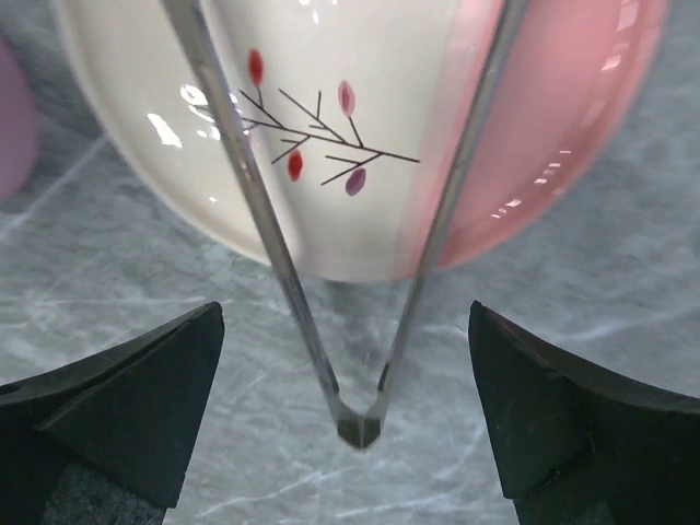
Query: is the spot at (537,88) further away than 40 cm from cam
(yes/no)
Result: no
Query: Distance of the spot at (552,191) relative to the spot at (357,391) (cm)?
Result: 15.1 cm
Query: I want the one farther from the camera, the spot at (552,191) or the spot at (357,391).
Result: the spot at (357,391)
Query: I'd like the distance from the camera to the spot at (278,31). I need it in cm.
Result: 15.7 cm
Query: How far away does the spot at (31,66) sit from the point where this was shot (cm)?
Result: 17.4 cm
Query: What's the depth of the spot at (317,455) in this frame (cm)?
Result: 27.9 cm
